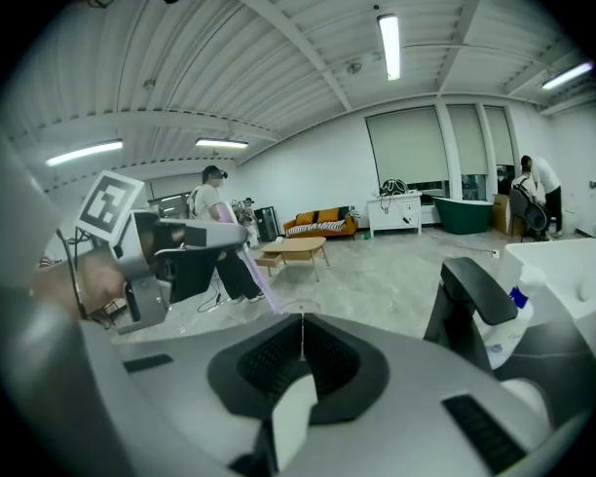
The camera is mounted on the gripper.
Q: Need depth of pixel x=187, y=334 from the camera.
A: 4.1 feet
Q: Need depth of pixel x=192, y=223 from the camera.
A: 0.4 feet
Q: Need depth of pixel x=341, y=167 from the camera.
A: 10.4 feet
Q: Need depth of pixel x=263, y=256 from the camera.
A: 6.7 feet
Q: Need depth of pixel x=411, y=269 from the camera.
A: 4.9 feet
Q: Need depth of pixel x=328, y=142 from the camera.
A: 10.1 feet
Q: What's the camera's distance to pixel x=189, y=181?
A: 11.1 feet
